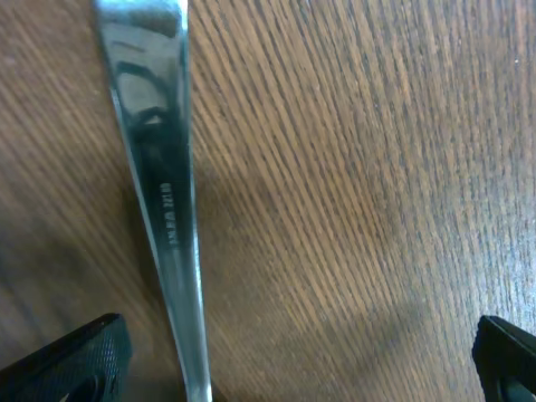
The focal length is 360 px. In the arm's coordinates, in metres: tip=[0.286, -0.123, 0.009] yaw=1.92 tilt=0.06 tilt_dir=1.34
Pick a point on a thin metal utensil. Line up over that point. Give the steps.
Thin metal utensil: pixel (142, 27)
Spot straight below the gripper: (293, 285)
Offset right in the image ≈ -0.032 m
Offset up in the image ≈ 0.072 m
Image right, in the arm's axes = (cos(yaw), sin(yaw)) = (cos(1.92), sin(1.92)) = (-0.342, 0.940)
Image up, in the arm's axes = (-sin(yaw), cos(yaw)) = (-0.940, -0.342)
Move = offset right · image right + offset up · image up = -0.032 · (-0.342, 0.940) + 0.072 · (-0.940, -0.342) = (-0.057, -0.055) m
New position = tip + move = (0.286, -0.123) + (-0.057, -0.055) = (0.229, -0.178) m
Length of the move = √((-0.057)² + (-0.055)²) = 0.079 m
Lined up already (within 0.02 m)? 0.079 ≥ 0.02, so no
